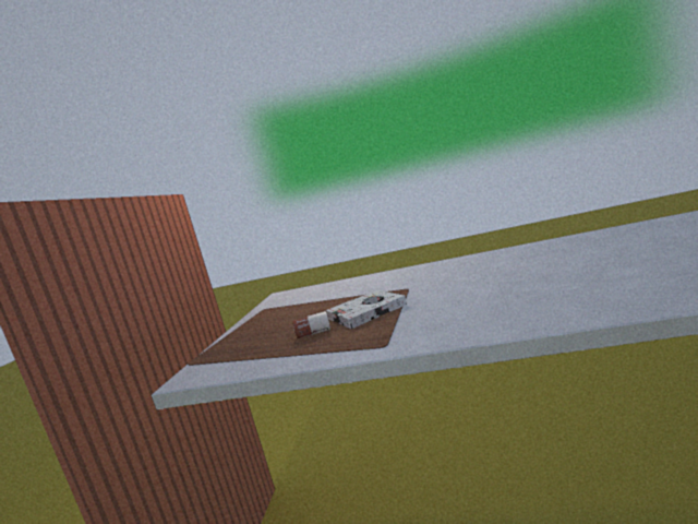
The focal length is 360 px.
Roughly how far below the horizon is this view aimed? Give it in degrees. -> 10 degrees
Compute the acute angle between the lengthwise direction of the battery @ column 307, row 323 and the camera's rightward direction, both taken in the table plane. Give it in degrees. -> 10 degrees
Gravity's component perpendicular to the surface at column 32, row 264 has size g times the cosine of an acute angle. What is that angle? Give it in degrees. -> 90 degrees
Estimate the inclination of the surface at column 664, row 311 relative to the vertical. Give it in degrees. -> 89 degrees
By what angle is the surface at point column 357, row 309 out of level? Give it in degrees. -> 3 degrees
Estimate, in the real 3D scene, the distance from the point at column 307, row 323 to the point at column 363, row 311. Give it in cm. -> 10.2 cm
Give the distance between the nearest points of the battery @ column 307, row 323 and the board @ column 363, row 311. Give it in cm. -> 1.7 cm
